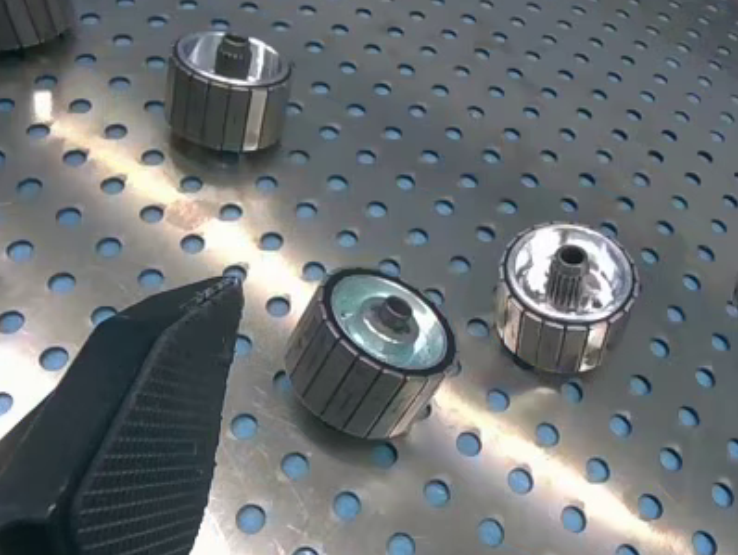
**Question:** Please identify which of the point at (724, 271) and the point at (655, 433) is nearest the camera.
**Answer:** the point at (655, 433)

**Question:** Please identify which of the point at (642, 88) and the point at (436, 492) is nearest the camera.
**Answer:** the point at (436, 492)

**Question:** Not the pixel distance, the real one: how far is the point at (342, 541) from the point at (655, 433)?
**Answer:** 10.0cm

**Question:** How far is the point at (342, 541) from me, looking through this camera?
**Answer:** 18.3cm

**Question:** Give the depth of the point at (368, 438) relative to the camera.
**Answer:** 19.9cm

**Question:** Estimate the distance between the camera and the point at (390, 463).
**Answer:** 19.8cm

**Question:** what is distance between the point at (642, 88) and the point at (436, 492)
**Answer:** 21.7cm

